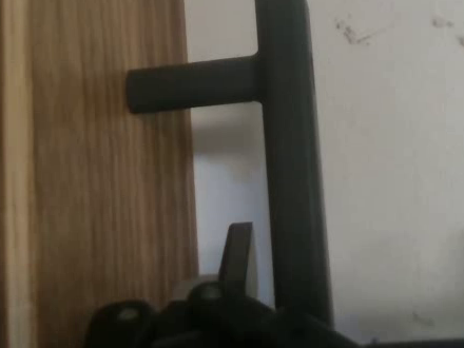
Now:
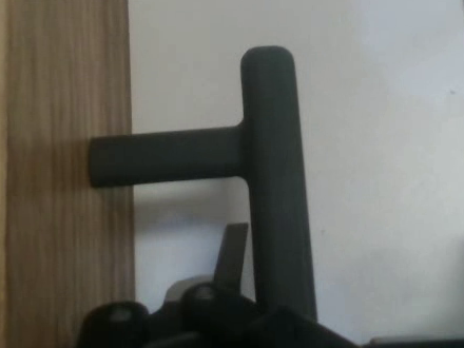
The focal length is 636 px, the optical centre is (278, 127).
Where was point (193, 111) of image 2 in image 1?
out of view
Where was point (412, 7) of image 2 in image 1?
out of view
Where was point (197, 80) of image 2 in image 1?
out of view
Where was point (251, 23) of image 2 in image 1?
out of view
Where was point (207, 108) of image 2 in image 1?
out of view
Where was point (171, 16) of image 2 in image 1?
out of view
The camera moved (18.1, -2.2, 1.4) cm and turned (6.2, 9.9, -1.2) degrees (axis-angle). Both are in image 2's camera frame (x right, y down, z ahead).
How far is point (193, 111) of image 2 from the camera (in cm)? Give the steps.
Same point in image 1: out of view, so can't triangulate
Estimated depth ~ 23.8 cm
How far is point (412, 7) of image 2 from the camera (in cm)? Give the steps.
Same point in image 1: out of view, so can't triangulate
Estimated depth ~ 24.8 cm
